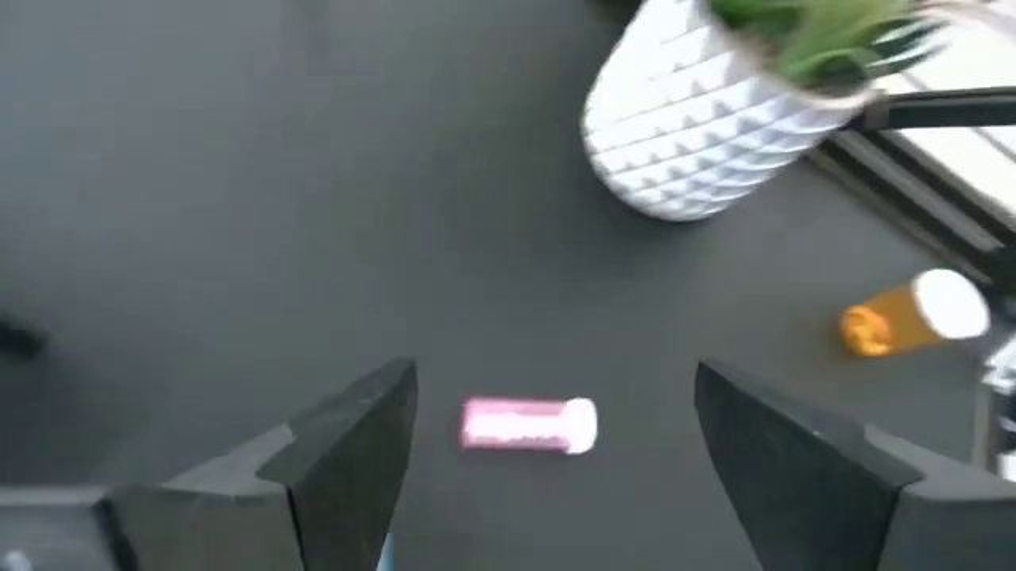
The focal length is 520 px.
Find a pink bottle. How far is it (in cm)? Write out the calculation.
Location: (505, 422)
Edge pixels: (462, 424), (596, 426)
Size in the image = √((596 - 462)² + (426 - 424)²) = 134 px
Physical size ≈ 6.8 cm
Depth = focal length · physical size / size in the image = 520 · 6.8 / 134 = 26.4 cm
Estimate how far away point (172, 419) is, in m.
0.226
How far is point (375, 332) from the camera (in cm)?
26.8
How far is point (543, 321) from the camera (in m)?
0.301
